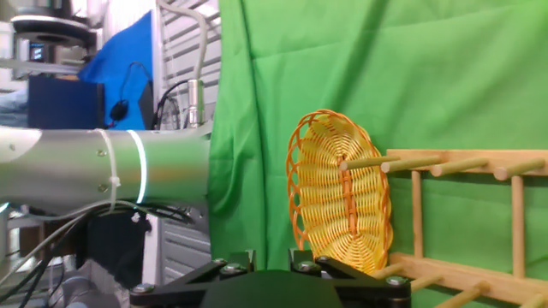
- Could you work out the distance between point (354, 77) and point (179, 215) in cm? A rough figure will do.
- about 41 cm
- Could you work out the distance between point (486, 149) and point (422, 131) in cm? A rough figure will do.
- about 7 cm
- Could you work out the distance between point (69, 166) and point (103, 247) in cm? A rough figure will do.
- about 101 cm
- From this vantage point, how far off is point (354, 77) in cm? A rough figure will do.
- about 47 cm
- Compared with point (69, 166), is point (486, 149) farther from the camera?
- no
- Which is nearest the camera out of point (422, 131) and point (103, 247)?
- point (422, 131)
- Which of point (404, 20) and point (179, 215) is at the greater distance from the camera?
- point (179, 215)
